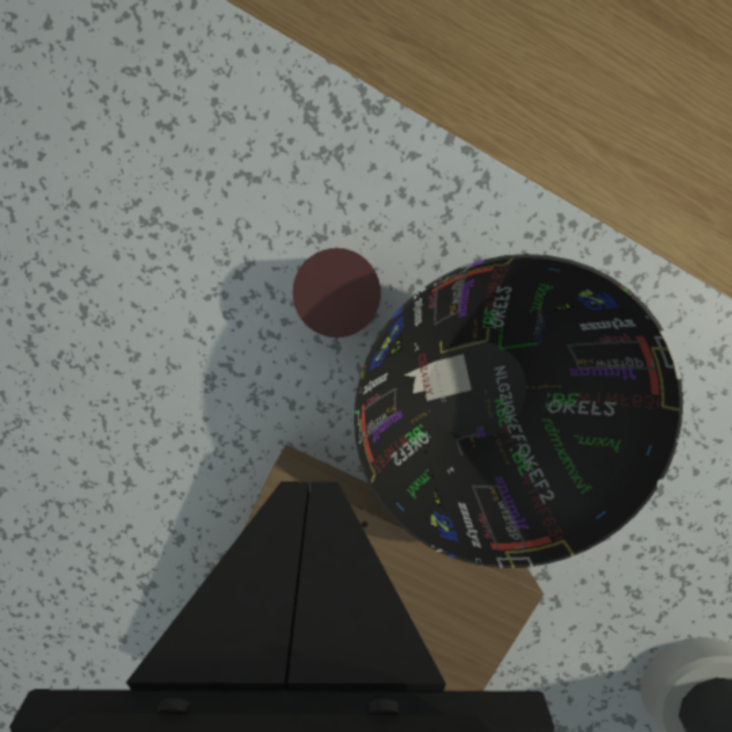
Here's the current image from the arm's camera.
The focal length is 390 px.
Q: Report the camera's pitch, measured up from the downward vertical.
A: 8 degrees
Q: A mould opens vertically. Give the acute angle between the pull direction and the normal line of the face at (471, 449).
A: 46 degrees
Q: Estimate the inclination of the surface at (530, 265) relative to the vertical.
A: 16 degrees
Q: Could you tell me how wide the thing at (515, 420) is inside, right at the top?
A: 17.0 centimeters
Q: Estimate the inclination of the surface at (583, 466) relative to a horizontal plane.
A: 57 degrees
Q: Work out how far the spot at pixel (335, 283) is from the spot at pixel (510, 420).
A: 16.3 centimeters
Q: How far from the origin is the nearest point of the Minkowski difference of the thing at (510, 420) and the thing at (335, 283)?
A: 1.9 centimeters
